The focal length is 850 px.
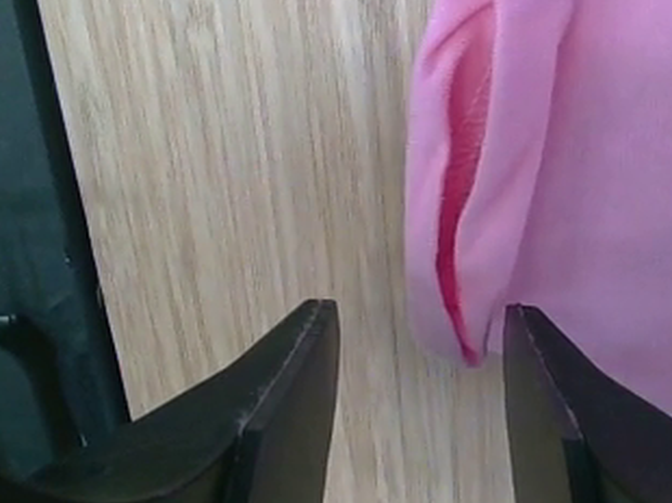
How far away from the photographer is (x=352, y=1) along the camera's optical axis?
14.5 cm

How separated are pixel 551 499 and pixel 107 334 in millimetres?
127

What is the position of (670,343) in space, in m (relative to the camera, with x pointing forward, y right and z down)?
(0.153, 0.062, 0.017)

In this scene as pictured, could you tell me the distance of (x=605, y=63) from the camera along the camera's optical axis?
0.443ft

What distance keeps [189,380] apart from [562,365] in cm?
10.1

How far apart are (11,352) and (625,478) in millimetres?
151

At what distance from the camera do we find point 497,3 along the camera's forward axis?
0.132 m

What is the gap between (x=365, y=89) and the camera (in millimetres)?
151

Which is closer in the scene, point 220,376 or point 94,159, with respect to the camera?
point 220,376

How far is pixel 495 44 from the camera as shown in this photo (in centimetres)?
13.5

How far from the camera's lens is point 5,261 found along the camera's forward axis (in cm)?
18.4

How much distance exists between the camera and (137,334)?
0.612 ft

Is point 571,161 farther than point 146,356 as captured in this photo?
No

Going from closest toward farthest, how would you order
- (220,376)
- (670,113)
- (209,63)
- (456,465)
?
(220,376), (670,113), (209,63), (456,465)

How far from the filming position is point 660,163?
13.9cm

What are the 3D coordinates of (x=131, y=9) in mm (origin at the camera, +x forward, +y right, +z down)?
(156, -37, -44)

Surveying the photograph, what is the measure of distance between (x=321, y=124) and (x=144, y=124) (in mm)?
35

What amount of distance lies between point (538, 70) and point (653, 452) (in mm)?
75

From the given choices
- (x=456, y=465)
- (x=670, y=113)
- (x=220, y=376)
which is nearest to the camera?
(x=220, y=376)

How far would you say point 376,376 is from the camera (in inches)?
6.90

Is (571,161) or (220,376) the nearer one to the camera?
(220,376)

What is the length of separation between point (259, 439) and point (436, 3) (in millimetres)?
82

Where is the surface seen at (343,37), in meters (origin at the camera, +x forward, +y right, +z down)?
(0.148, 0.001, -0.037)
